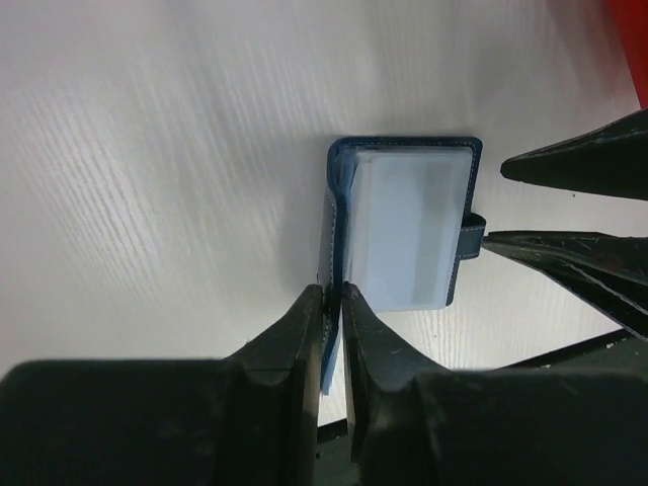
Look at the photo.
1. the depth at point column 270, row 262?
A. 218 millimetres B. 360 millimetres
A
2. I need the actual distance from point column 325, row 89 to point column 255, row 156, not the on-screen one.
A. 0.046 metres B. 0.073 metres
A
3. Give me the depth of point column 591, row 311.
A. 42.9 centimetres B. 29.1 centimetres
B
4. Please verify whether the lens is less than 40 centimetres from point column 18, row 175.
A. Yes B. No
A
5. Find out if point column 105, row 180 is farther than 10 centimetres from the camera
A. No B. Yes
B
